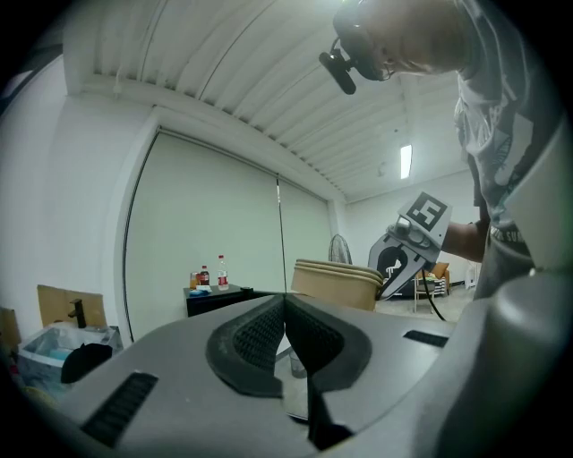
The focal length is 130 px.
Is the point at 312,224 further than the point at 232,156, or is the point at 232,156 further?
the point at 312,224

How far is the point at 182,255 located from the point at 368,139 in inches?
118.68

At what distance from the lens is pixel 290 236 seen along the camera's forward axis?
209.8 centimetres

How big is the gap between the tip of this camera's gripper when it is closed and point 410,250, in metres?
0.206

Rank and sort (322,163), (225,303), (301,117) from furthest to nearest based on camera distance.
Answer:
(322,163) > (301,117) > (225,303)

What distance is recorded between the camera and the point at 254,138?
5.325 feet

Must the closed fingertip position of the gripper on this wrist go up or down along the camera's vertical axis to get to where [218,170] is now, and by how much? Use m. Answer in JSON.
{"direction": "up", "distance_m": 0.750}

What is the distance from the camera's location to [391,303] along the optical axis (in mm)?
2134

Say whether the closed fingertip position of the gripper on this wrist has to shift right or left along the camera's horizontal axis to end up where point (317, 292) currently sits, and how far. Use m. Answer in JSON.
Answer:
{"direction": "right", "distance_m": 0.043}

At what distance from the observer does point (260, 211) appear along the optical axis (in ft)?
5.851

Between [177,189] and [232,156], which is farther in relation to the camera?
[232,156]

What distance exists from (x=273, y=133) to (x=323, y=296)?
2.202 meters

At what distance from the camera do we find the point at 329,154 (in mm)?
2257

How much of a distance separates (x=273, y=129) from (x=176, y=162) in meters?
1.346

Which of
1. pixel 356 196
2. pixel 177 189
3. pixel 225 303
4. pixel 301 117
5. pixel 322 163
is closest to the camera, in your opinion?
pixel 225 303

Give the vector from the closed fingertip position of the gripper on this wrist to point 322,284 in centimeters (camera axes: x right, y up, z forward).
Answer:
(5.0, -3.7, 9.0)

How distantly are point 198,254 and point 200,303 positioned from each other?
671mm

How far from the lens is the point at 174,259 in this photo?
943mm

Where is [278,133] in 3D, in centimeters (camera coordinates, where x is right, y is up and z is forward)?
(-10.6, 141.7, 176.9)

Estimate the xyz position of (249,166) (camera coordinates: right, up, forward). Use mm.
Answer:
(-531, 894, 1818)

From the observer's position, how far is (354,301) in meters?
0.166

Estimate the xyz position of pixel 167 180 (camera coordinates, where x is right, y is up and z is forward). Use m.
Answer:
(-1.138, 0.465, 1.011)

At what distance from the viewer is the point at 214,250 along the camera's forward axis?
1229 millimetres

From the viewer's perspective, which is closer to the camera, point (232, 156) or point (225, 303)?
point (225, 303)

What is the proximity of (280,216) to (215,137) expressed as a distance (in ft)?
4.562

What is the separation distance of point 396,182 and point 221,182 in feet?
14.061

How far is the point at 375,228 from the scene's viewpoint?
11.006 feet
